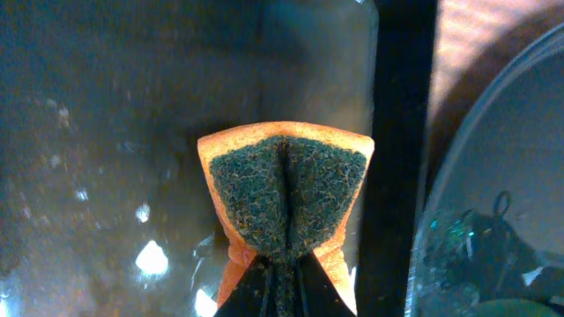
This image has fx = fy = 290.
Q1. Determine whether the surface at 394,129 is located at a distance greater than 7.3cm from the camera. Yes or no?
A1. yes

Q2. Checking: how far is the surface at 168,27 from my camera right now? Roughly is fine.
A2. roughly 13cm

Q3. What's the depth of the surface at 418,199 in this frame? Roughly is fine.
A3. roughly 13cm

